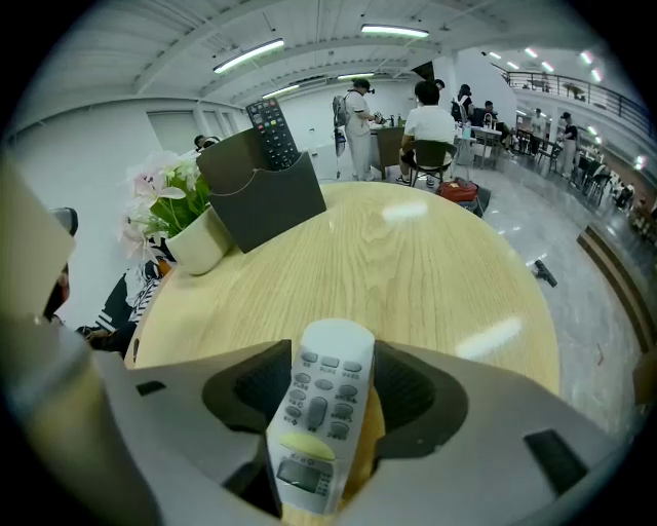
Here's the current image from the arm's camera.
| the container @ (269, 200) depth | 8.4 inches. |
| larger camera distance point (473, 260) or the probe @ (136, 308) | Probe not found. |
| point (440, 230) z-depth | 7.1 inches. |
